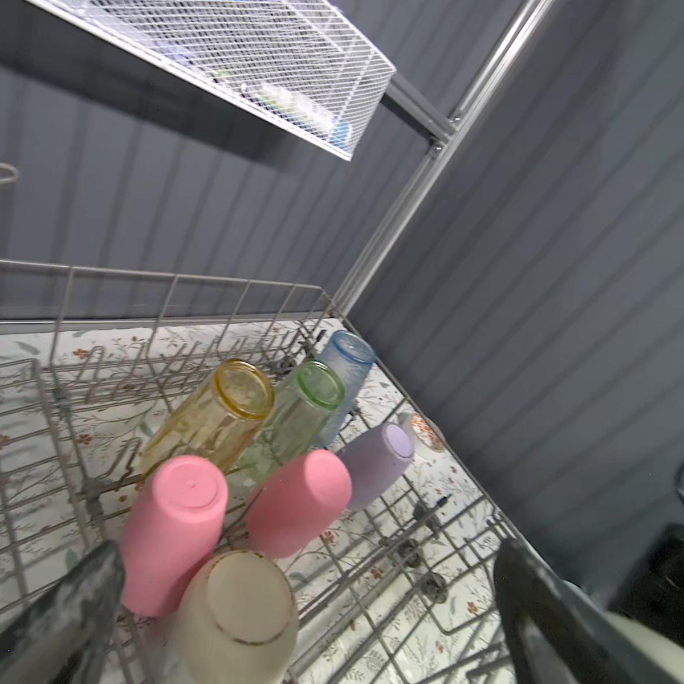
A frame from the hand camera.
**Question:** To approach the pink cup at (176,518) from its side facing toward the gripper, should you come in from the left or right, in the camera's view?
(A) right (B) left
**Answer:** (A) right

**Question:** Suppose the left side of the image were blacked out. Would the pink cup be hidden?
(A) no (B) yes
**Answer:** (B) yes

**Question:** In a depth image where larger numbers mean farther from the camera, which would have the larger value, the pink cup or the lilac tumbler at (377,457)?
(A) the lilac tumbler (B) the pink cup
**Answer:** (A) the lilac tumbler

**Question:** With +z pointing forward from the camera, does the pink cup have the greater z coordinate compared with the lilac tumbler?
(A) yes (B) no
**Answer:** (B) no

